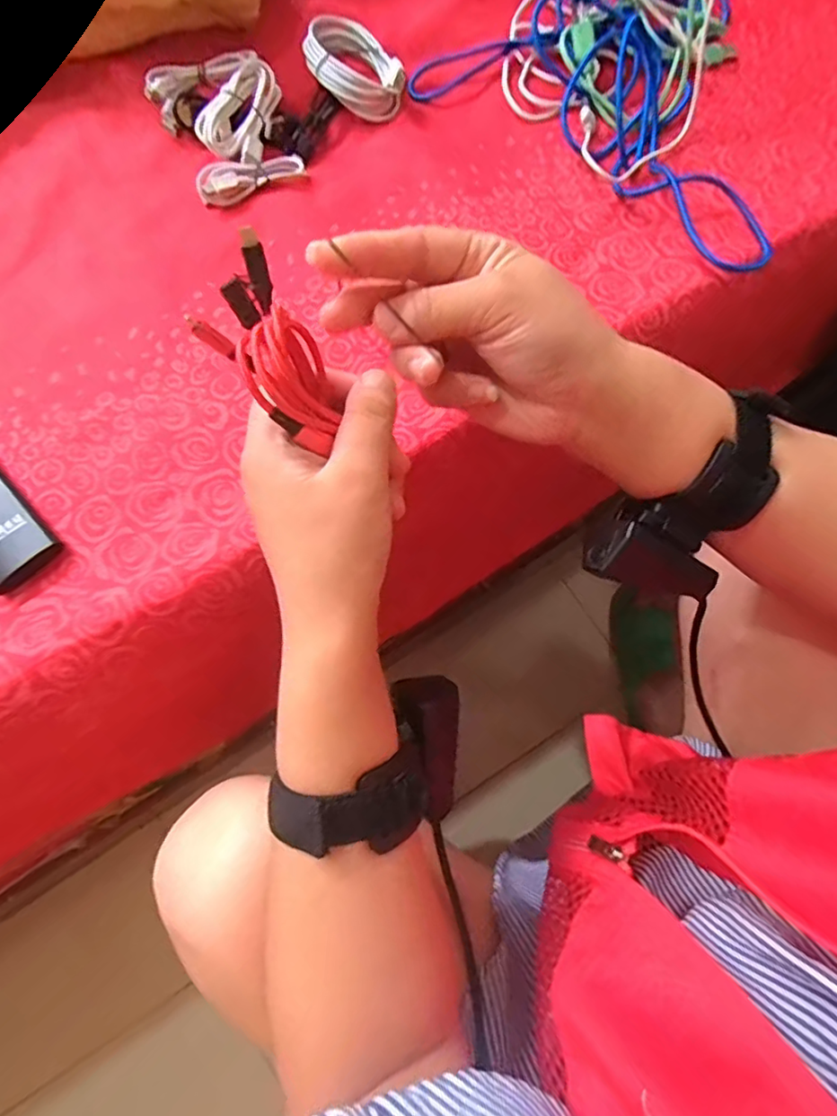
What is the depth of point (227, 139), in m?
0.398
